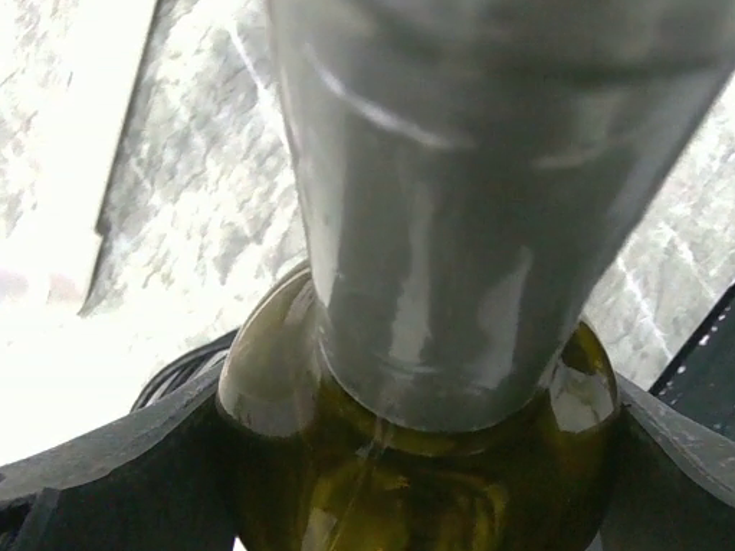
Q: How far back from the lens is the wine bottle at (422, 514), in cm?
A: 8.8
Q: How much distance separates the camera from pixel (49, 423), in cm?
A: 33.3
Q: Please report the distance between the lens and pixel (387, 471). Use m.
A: 0.089
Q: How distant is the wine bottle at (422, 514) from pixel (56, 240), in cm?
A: 26.8
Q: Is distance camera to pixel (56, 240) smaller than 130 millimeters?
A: no
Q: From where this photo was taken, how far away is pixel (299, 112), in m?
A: 0.053
